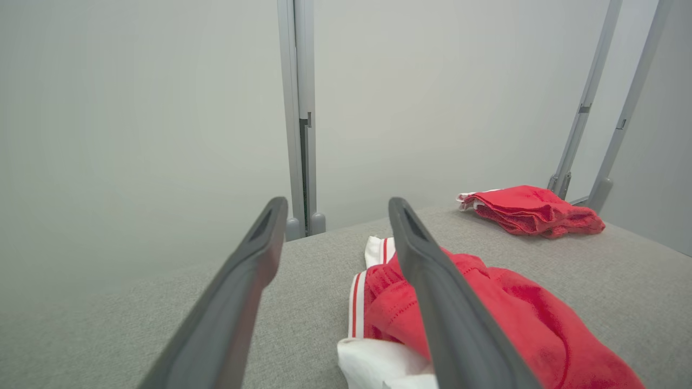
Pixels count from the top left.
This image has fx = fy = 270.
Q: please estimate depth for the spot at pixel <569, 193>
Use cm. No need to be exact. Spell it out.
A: One hundred seven centimetres.
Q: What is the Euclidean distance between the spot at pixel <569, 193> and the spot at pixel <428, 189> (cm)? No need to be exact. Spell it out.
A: Seventy-one centimetres.
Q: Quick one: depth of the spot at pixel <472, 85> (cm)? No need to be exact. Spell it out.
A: Seventy-three centimetres.
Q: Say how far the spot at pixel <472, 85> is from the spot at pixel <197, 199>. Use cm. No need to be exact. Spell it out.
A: Seventy-five centimetres.
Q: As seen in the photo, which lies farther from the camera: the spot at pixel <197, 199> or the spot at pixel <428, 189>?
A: The spot at pixel <428, 189>.
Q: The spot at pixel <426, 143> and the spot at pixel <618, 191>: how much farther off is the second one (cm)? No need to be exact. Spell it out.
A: Eighteen centimetres.
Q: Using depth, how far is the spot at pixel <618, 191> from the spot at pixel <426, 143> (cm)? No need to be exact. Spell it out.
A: Eighty centimetres.
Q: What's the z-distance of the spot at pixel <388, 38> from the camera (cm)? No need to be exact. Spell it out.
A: Fifty-nine centimetres.
